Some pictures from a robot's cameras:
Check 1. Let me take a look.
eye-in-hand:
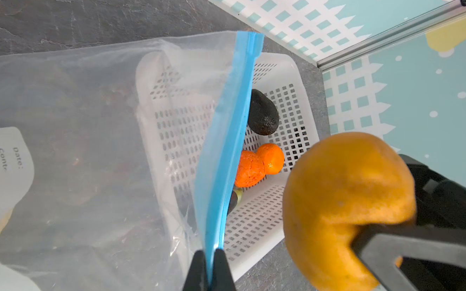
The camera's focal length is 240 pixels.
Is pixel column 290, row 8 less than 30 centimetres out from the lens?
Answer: No.
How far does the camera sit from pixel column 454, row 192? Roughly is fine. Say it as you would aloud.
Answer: Sixteen centimetres.
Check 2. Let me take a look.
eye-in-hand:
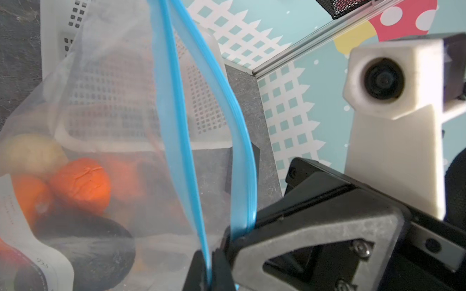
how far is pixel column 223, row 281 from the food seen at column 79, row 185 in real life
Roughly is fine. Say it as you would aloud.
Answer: Twenty-three centimetres.
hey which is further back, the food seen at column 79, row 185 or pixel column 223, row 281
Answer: The food seen at column 79, row 185.
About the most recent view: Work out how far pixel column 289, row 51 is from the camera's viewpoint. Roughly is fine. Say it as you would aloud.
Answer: Eighty-two centimetres.
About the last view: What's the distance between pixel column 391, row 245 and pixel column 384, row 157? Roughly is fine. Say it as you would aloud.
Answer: Four centimetres.
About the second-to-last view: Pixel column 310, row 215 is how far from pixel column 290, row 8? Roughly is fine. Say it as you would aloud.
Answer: Sixty-one centimetres.
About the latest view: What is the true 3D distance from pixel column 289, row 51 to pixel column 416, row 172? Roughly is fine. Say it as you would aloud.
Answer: Seventy-seven centimetres.
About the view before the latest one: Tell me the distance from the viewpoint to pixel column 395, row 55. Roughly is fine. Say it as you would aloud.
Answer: Seventy-three centimetres.
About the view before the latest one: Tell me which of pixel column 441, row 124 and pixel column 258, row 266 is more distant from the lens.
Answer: Pixel column 441, row 124.
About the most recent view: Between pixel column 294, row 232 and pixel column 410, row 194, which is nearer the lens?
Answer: Pixel column 294, row 232.
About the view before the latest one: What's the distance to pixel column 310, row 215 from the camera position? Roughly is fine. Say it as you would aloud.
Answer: Twelve centimetres.
